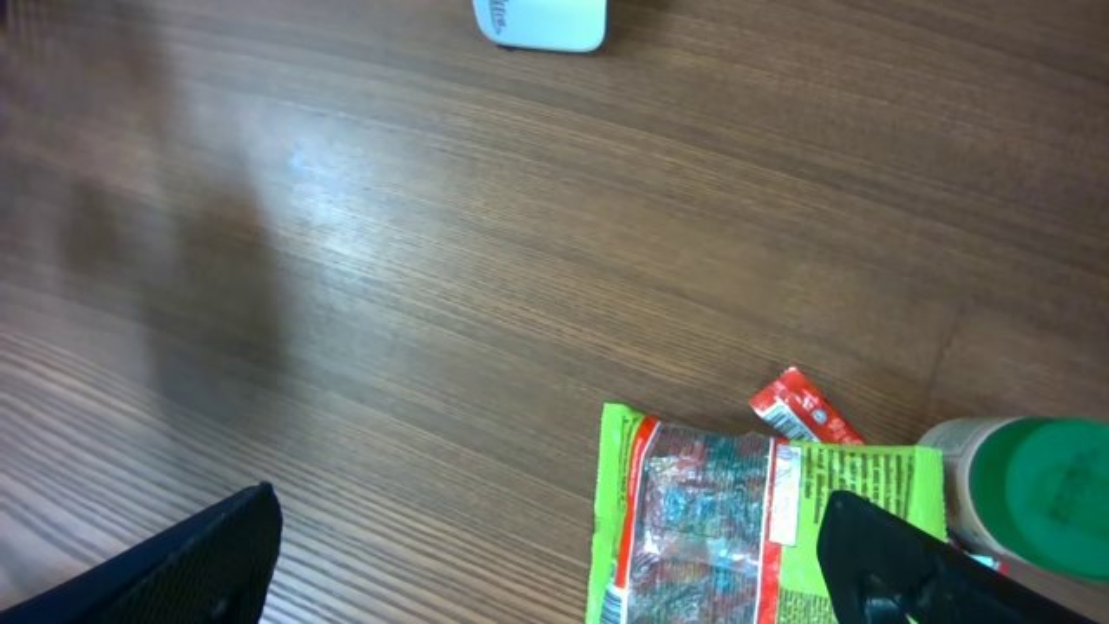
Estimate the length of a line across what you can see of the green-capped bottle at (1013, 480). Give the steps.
True size: about 6.1 cm
Edge pixels: (1013, 418), (1013, 559)
Size in pixels = 559 - 418 = 141 px
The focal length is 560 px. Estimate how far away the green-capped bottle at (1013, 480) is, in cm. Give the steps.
Depth = focal length * true size / size in pixels = 560 * 6.1 / 141 = 24.2 cm
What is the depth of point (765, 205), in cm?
35.9
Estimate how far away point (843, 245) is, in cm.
34.8
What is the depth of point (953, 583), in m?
0.06
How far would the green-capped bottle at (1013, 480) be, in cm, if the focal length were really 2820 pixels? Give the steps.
Depth = focal length * true size / size in pixels = 2820 * 6.1 / 141 = 122.0 cm
